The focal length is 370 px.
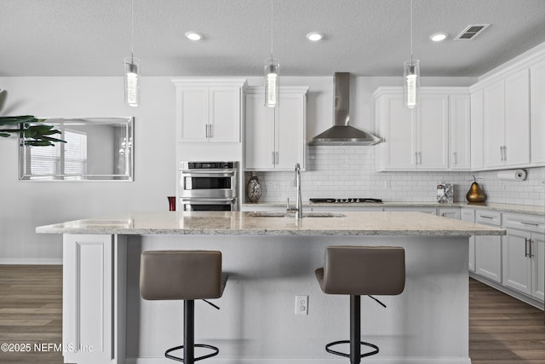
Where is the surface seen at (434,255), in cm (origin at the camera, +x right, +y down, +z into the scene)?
(103, 46, 236)

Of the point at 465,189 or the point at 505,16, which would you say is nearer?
the point at 505,16

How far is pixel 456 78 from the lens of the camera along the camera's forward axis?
5242mm

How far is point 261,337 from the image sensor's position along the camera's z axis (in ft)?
7.79

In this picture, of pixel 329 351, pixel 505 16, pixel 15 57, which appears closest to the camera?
pixel 329 351

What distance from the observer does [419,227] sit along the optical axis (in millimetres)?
2090

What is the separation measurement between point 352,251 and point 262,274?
2.30ft

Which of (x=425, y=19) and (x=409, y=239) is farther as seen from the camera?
(x=425, y=19)

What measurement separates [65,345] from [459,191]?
4991 millimetres

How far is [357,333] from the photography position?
2057 mm

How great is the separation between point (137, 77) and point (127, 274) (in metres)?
1.25

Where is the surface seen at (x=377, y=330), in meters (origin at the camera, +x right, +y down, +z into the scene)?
(0.67, 0.95, 2.37)

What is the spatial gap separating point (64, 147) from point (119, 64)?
1.55 meters

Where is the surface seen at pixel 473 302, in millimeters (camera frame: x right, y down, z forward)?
(1975, 1183, 3662)

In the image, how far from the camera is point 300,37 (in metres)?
3.82

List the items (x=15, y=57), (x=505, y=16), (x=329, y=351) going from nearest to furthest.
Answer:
(x=329, y=351), (x=505, y=16), (x=15, y=57)

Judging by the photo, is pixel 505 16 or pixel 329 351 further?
pixel 505 16

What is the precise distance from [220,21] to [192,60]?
3.87ft

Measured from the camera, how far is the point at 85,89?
526 centimetres

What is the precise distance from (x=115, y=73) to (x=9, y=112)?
166cm

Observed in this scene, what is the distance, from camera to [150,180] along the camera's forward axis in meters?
5.28

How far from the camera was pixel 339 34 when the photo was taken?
3754 millimetres

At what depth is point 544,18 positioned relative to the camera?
3350 millimetres
